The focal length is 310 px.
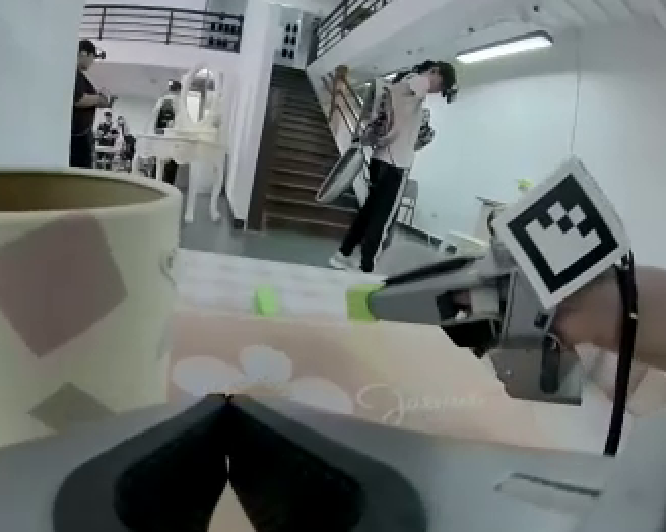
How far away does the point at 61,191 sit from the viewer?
0.559 ft

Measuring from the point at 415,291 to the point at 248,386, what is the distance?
17.6 centimetres

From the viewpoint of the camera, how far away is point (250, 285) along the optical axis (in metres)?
0.505

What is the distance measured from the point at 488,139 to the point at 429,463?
13.221 ft

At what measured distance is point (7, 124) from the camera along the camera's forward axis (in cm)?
42.8

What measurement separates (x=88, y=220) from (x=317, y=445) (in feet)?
0.320

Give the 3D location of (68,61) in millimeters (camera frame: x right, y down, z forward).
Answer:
(-722, -617, 555)

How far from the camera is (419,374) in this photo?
39.3cm

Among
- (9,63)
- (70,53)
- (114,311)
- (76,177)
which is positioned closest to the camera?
(114,311)

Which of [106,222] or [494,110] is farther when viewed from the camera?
[494,110]

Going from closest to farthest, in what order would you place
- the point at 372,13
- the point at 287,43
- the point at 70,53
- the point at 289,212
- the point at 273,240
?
1. the point at 70,53
2. the point at 273,240
3. the point at 289,212
4. the point at 372,13
5. the point at 287,43

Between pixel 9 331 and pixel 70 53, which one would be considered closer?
pixel 9 331

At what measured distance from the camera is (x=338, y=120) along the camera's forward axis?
4.449 m

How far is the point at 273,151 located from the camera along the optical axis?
2608 millimetres

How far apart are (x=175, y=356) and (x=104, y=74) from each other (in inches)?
259.43

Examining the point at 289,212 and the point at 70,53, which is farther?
the point at 289,212

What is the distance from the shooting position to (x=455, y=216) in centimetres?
383.9

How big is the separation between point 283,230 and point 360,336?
104.53 inches

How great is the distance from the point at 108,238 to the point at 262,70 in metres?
2.865

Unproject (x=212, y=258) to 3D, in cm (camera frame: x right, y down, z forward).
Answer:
(-23.4, -1.3, 57.0)

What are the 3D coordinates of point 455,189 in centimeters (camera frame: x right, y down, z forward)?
(153.5, -90.3, 384.9)

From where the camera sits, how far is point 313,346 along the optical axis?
1.272ft

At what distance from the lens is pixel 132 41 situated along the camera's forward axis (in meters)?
4.094
